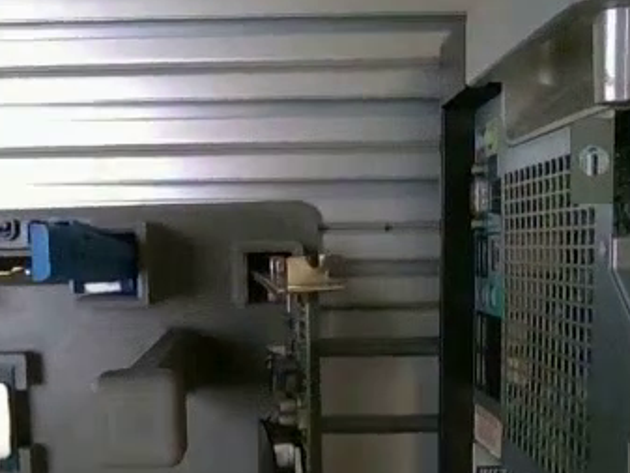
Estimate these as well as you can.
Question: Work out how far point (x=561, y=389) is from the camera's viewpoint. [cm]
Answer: I'd estimate 26 cm.

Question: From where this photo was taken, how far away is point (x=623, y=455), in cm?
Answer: It's 21 cm away.

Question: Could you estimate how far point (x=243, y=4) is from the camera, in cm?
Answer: That's 37 cm.

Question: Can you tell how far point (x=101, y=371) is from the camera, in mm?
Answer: That's 355 mm.

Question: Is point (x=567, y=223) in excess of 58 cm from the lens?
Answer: no

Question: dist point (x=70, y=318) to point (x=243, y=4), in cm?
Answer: Somewhere around 18 cm.

